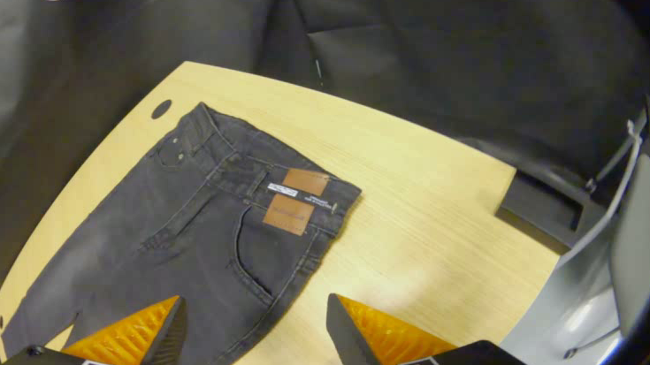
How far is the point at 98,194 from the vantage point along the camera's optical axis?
0.40 metres

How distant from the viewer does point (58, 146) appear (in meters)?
0.41

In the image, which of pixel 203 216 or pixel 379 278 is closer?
pixel 379 278

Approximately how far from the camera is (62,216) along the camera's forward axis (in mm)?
405

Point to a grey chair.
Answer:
(638,240)

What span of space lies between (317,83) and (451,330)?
3.083 ft

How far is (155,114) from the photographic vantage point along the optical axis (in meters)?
0.47

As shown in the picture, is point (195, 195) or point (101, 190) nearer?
point (195, 195)

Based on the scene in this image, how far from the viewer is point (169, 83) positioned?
1.732ft

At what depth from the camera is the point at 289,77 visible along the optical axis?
83.6 centimetres

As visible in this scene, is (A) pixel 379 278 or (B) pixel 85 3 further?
(B) pixel 85 3

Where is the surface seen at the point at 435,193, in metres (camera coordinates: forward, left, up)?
(0.241, -0.100, -0.010)

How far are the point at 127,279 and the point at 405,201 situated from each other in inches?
13.07

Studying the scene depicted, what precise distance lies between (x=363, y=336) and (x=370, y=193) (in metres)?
0.17

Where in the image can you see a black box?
(540,209)

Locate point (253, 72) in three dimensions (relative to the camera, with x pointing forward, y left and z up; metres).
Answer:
(0.720, 0.185, 0.350)

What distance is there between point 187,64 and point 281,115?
0.40 metres

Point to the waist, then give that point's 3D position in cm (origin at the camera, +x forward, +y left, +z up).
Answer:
(262, 170), at (29.7, 6.7, 1.5)

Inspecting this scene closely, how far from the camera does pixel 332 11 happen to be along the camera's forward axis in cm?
68.1

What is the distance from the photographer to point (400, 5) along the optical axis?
0.60 metres
